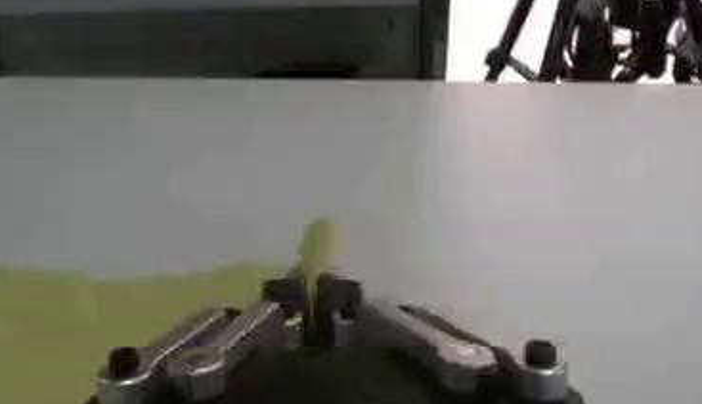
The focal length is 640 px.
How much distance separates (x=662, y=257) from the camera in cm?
24.6

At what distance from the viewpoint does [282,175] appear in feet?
0.980

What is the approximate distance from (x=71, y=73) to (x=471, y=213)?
47.96 inches

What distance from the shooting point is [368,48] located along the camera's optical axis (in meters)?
1.199

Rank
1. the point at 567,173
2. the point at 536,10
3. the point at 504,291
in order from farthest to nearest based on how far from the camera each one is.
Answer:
the point at 536,10
the point at 567,173
the point at 504,291

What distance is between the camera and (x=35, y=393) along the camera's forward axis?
19.2 centimetres

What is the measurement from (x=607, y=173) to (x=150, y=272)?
20.3 cm

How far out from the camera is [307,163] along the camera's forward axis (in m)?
0.307

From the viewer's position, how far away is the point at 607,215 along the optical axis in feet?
0.881

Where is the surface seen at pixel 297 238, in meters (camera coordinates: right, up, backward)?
(-0.022, -0.014, -0.258)

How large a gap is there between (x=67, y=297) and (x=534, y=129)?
0.234 metres

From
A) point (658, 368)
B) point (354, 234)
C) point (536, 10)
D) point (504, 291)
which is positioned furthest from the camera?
point (536, 10)

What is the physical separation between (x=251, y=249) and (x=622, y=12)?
2.450 ft

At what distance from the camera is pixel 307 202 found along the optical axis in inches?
11.00

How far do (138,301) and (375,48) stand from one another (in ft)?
3.397

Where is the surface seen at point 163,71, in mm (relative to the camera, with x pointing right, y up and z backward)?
(-383, 265, -1252)

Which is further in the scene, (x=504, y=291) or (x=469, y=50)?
(x=469, y=50)

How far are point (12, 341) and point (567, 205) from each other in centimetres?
22.0

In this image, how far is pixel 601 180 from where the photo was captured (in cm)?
28.9

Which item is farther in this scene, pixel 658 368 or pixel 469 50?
pixel 469 50

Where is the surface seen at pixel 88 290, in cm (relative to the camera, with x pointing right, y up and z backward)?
(-9.7, -3.3, -22.9)

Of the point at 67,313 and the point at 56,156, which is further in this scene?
the point at 56,156

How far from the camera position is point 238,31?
119.4 centimetres
